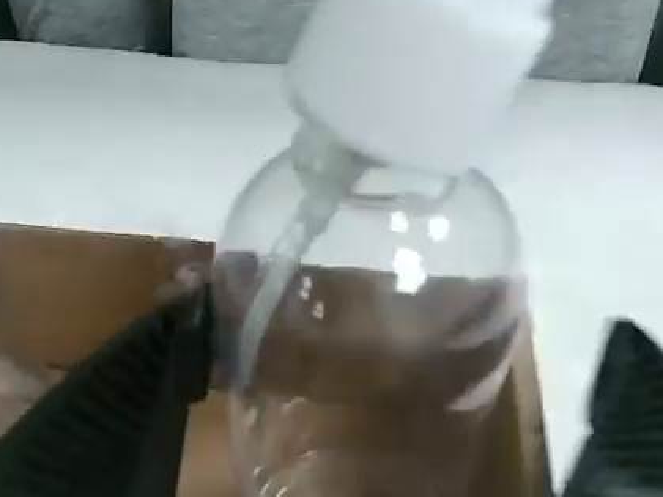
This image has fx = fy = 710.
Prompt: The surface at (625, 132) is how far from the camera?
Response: approximately 26 cm

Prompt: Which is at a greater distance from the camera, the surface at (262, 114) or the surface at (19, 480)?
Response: the surface at (262, 114)

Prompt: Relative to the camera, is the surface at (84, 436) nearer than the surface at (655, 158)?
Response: yes

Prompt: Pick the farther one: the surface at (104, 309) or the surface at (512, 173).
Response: the surface at (512, 173)

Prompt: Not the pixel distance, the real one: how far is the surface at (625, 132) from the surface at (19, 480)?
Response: approximately 24 cm

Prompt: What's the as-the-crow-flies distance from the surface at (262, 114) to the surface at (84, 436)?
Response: approximately 19 cm

